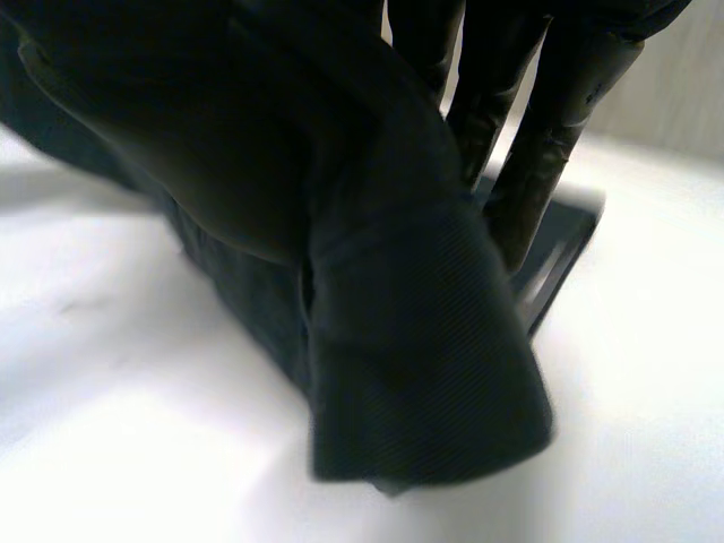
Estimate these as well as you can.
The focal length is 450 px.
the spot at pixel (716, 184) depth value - 47.9 centimeters
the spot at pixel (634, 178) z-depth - 47.6 centimeters
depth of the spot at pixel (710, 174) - 50.6 centimeters
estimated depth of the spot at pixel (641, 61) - 58.3 centimeters
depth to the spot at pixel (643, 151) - 58.3 centimeters
